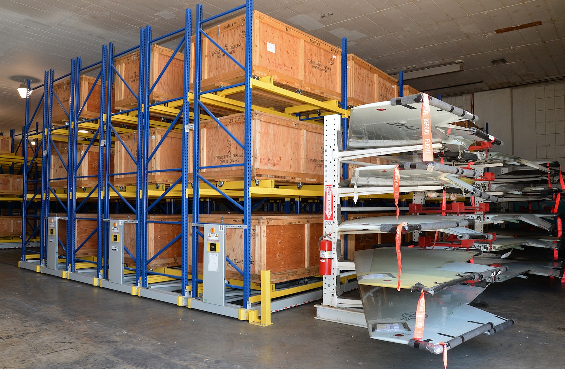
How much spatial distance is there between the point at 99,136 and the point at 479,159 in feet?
27.8

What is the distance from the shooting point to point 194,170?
757 centimetres

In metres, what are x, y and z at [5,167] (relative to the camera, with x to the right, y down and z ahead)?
(-14.66, -0.88, 23.03)

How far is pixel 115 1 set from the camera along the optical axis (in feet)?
30.6

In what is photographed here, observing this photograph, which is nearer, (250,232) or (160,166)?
(250,232)

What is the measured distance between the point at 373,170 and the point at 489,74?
36.4 ft

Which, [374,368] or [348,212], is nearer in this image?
[374,368]

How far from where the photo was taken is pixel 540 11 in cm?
980

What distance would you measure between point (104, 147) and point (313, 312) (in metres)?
6.17

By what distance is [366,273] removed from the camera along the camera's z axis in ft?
16.9

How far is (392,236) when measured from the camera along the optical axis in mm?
10572

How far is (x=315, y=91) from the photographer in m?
7.86

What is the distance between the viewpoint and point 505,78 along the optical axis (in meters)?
14.9

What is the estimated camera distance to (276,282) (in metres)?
7.27

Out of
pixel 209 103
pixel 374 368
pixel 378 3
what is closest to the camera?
pixel 374 368

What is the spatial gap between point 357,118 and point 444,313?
8.51 ft

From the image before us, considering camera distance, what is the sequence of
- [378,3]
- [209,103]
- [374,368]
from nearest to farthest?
[374,368], [209,103], [378,3]

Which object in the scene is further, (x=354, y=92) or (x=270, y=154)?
(x=354, y=92)

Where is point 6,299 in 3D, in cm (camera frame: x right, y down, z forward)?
(-519, 217, 822)

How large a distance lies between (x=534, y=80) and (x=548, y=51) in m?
2.98

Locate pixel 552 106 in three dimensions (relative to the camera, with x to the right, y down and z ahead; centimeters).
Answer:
(964, -279, 1524)

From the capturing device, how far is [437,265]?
17.6 ft

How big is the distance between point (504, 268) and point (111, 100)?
844 centimetres
